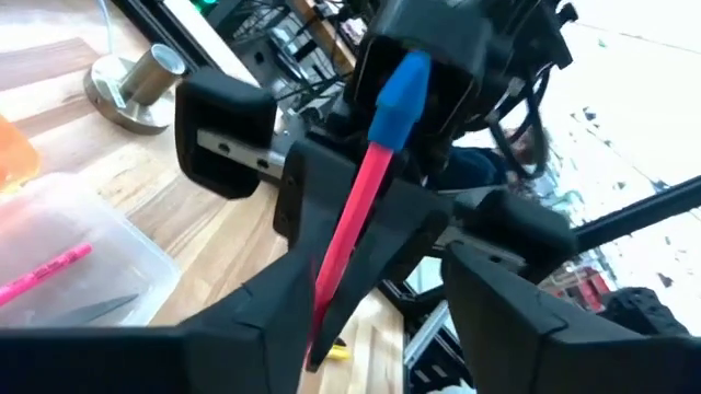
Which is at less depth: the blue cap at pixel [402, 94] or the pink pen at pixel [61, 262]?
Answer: blue cap
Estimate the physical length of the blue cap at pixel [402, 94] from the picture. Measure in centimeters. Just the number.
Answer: 3
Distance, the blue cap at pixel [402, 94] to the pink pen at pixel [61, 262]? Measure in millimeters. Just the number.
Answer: 301
